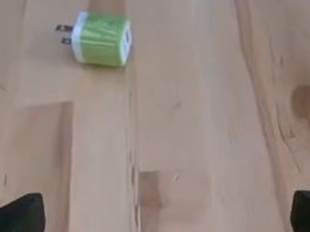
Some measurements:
Question: 2 centimetres of clearance, enough for the green plug @ [99, 36]? Yes or no?
Answer: no

